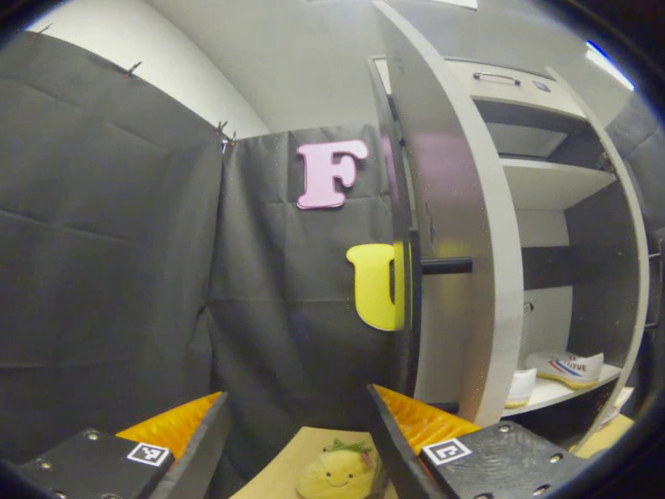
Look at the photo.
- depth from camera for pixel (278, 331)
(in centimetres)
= 28.8
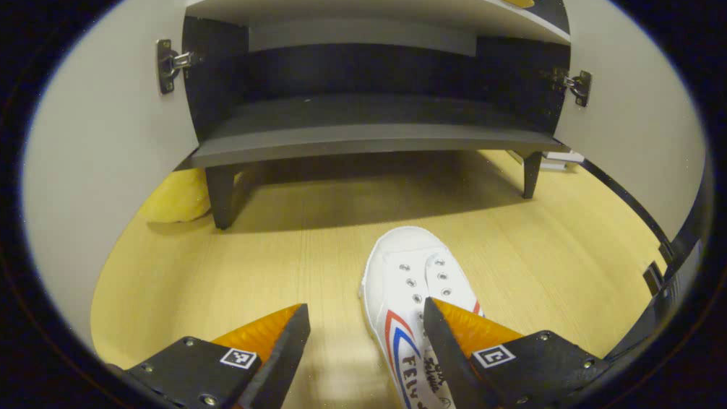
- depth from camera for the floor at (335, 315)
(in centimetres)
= 18.2
